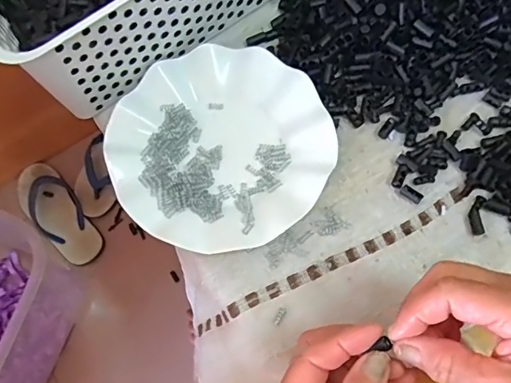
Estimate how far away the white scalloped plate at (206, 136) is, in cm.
40.2
